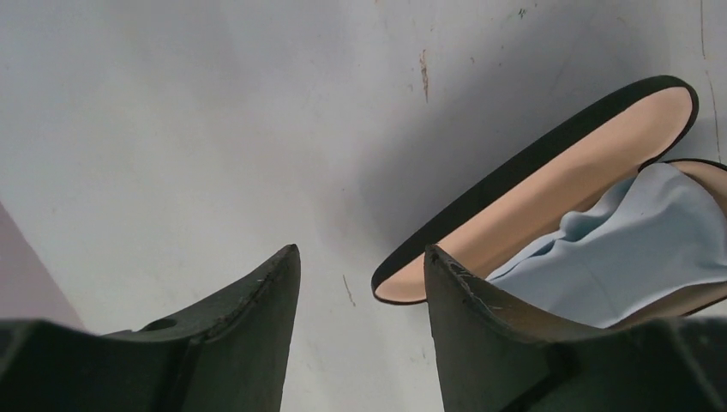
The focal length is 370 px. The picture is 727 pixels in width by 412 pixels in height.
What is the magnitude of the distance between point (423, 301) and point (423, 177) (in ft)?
0.249

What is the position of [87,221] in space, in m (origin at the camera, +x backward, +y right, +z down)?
(-0.265, -0.202, 0.010)

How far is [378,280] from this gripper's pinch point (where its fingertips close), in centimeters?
4.5

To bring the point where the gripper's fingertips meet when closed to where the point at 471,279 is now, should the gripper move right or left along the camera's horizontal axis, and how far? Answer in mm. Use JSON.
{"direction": "right", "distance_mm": 32}

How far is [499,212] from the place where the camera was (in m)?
0.176

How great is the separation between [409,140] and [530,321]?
13.5 cm

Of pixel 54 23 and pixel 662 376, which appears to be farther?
pixel 54 23

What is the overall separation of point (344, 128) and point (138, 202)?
0.156m

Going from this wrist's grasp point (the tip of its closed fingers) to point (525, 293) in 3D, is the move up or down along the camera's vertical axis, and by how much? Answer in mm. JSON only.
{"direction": "down", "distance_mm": 29}

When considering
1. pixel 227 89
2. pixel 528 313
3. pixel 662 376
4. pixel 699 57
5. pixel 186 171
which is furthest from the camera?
pixel 186 171

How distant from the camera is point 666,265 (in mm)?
162

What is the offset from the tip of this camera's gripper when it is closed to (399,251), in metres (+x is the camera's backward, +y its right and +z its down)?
(-0.035, 0.019, 0.004)

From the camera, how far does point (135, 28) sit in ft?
0.648

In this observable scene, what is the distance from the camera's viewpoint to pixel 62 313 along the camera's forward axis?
31.8 cm

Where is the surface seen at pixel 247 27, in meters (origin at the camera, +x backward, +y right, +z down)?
(-0.186, -0.060, -0.091)

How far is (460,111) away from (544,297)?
0.108m

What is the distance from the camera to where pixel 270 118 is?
0.670 ft

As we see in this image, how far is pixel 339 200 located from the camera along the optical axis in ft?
0.712

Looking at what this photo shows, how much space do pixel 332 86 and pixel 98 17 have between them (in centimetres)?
13.5

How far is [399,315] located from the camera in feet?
0.804

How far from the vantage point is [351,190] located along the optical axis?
213 mm

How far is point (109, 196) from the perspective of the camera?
0.251 m

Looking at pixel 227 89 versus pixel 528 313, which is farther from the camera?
pixel 227 89

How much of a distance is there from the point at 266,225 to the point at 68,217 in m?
0.157

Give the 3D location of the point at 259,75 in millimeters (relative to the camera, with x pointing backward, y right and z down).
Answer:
(-195, -56, -70)

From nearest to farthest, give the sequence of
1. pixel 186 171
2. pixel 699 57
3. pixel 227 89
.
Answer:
pixel 699 57 → pixel 227 89 → pixel 186 171

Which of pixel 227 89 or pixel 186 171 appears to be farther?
pixel 186 171
